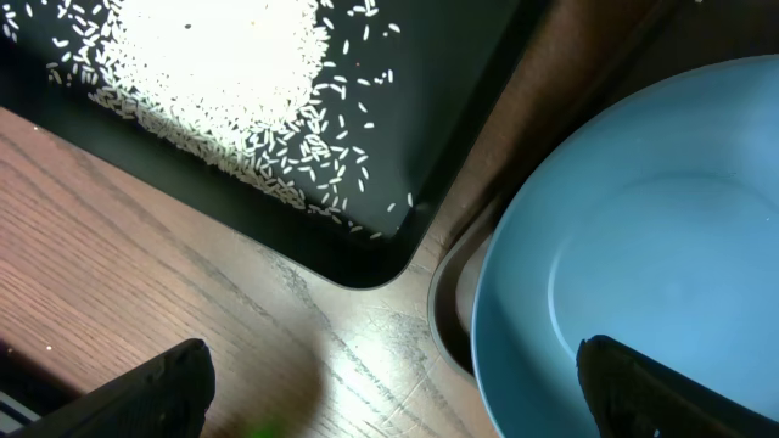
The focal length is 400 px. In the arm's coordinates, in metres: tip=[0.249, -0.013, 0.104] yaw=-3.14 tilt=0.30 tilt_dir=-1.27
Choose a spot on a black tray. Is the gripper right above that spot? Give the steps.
Black tray: at (453, 55)
Going straight down, the gripper lands at: (407, 265)
Error right in the picture ~ 0.019 m
Error up in the picture ~ 0.094 m
Picture right, in the arm's axes = (cos(yaw), sin(yaw)) = (cos(-3.14), sin(-3.14)) = (-1.000, -0.002)
Picture up, in the arm's axes = (-sin(yaw), cos(yaw)) = (0.002, -1.000)
Move = error right * picture right + error up * picture up = 0.019 * (-1.000, -0.002) + 0.094 * (0.002, -1.000) = (-0.019, -0.094) m
Target = tip + move = (0.249, -0.013) + (-0.019, -0.094) = (0.230, -0.107) m
Distance to move = sqrt((-0.019)**2 + (-0.094)**2) = 0.096 m
Lined up (within 0.02 m)? 0.096 >= 0.02, so no
